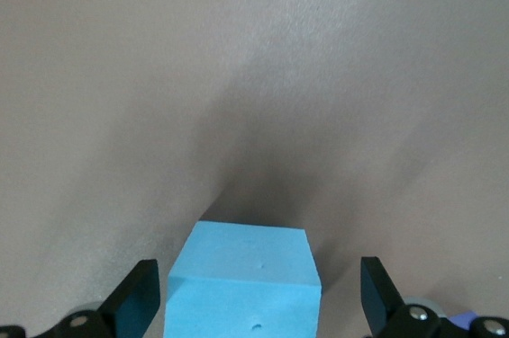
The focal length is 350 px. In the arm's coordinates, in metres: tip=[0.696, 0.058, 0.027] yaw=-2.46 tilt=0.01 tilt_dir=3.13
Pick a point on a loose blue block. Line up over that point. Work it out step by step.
Loose blue block: pixel (246, 281)
Spot straight below the gripper: (260, 264)
Gap right in the picture ≈ -0.004 m
Gap up in the picture ≈ 0.007 m, after correcting for the viewing angle (in raw pixels, the point is below the landing spot)
Picture right, in the arm's axes = (cos(yaw), sin(yaw)) = (cos(-2.46), sin(-2.46)) = (-0.777, -0.630)
Picture up, in the arm's axes = (-sin(yaw), cos(yaw)) = (0.630, -0.777)
Move = gap right * picture right + gap up * picture up = -0.004 * (-0.777, -0.630) + 0.007 * (0.630, -0.777) = (0.008, -0.003) m
Target = tip + move = (0.696, 0.058) + (0.008, -0.003) = (0.704, 0.055) m
Distance to move = sqrt(0.008^2 + (-0.003)^2) = 0.009 m
Lined up before the move (within 0.02 m)? 0.009 < 0.02, so yes
